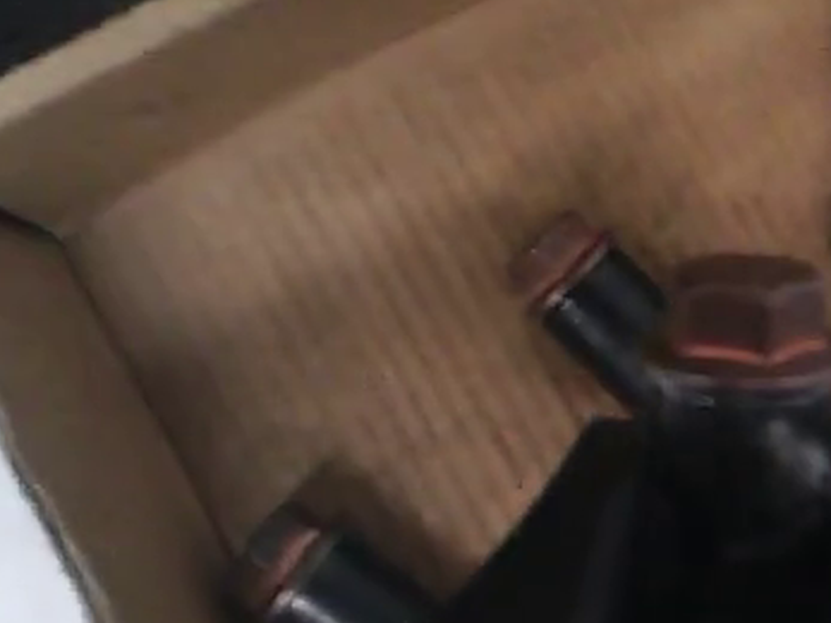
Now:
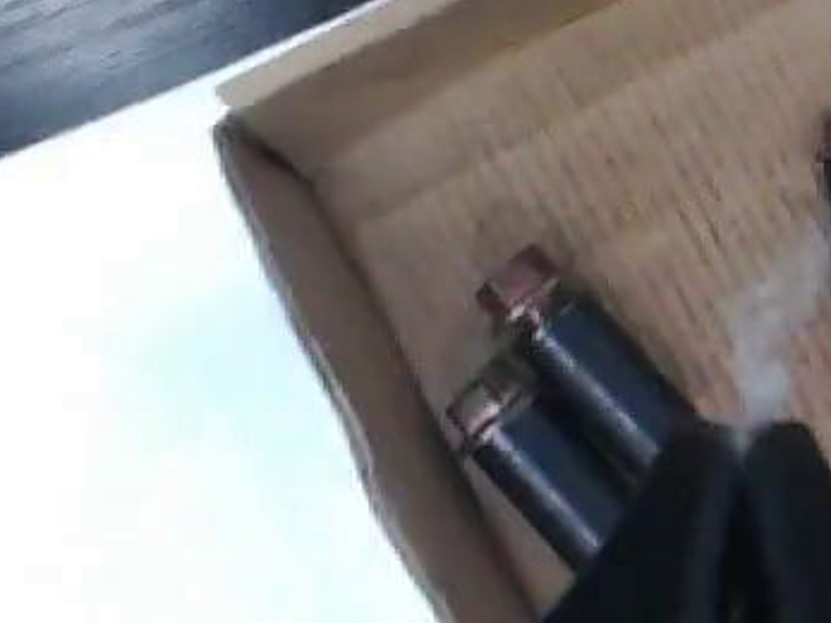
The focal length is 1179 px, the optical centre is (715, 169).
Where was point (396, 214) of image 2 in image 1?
[182, 283]
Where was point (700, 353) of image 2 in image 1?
hidden
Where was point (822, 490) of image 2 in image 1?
on the gripper
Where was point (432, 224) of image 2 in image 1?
[229, 294]
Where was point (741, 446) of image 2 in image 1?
on the gripper
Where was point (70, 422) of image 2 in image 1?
out of view
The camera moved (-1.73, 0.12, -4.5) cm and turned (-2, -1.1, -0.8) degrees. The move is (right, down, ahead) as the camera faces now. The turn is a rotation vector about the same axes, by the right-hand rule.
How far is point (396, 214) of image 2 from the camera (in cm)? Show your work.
Match in image 1: (182, 283)
Lens distortion: small
Without the rotation = (182, 283) rotated by (2, 1.1, 0.8) degrees = (209, 234)
Shift in x = 209 - 396 = -187 px
Pixels from centre = 209 - 715 = -506 px
Depth = (focal length × move right - pixels from centre × move ahead) / shift = (1179 × (-1.73) - (-506) × (-4.5)) / (-187) = (-2039.67 - 2277) / (-187) = -4316.67 / (-187) = 23.1 cm
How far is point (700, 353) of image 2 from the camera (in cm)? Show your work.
Match in image 1: hidden, so can't triangulate
Depth ≈ 24.0 cm
